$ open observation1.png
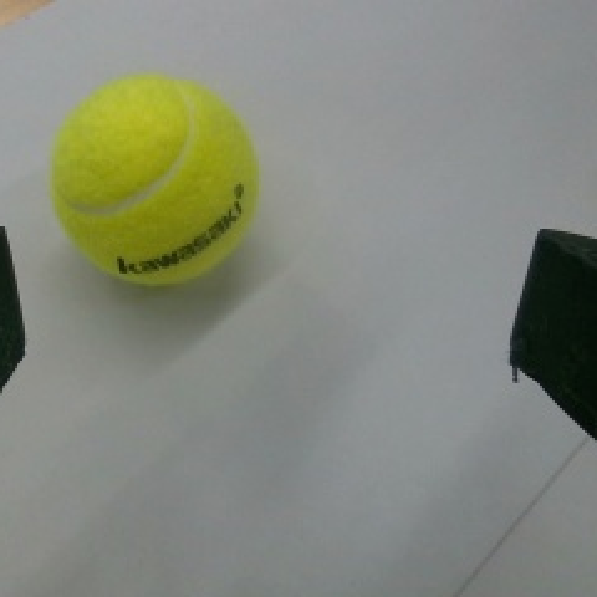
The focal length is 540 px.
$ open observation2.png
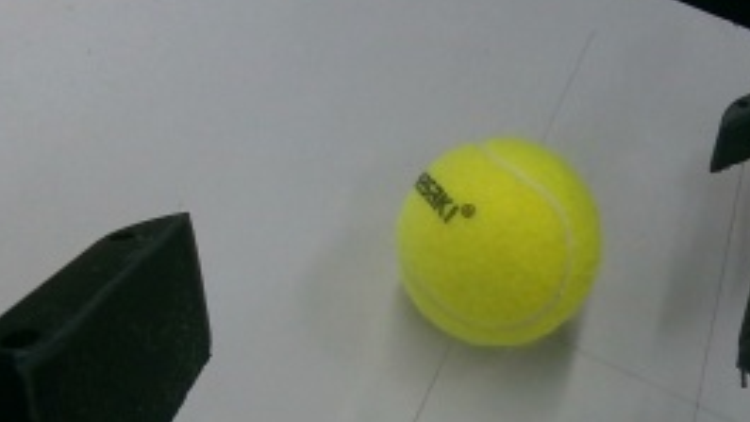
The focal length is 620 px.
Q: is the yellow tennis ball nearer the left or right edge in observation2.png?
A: Right.
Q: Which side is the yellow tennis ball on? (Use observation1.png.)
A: Left.
